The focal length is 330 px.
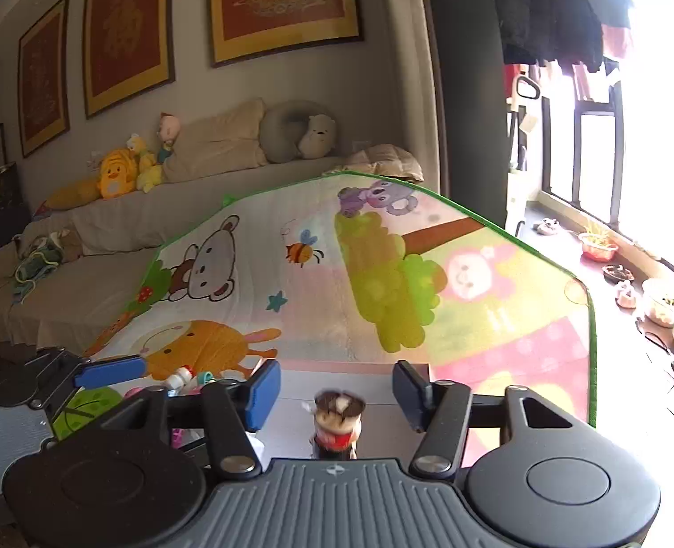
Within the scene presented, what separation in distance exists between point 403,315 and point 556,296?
228 millimetres

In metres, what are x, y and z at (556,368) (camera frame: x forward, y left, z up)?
(0.319, -0.261, -0.109)

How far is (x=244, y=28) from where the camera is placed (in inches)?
45.06

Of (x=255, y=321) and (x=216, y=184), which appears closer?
(x=255, y=321)

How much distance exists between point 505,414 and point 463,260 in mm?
437

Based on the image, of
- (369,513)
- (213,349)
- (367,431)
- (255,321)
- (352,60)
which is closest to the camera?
(369,513)

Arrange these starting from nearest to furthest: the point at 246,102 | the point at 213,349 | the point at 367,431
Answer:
the point at 367,431 < the point at 213,349 < the point at 246,102

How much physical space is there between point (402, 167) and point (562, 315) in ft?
1.691

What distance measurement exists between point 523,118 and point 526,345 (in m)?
1.323

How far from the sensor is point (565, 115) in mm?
2384

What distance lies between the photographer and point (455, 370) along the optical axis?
15.36 inches

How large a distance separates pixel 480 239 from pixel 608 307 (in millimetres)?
1548

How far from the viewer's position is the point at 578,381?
290 mm

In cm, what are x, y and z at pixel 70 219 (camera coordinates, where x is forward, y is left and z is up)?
(140.0, 149.2, 32.6)

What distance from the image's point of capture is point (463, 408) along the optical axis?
7.6 centimetres

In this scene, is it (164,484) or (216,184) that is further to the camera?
(216,184)

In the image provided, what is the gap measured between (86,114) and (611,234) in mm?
3664

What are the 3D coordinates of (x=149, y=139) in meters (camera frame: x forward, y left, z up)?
(1.402, 0.956, 0.699)

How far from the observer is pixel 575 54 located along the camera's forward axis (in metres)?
1.058

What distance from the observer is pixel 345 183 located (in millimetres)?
691

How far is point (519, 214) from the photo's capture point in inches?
52.98

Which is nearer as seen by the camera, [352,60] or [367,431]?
[367,431]

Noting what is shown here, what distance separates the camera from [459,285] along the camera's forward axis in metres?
0.465
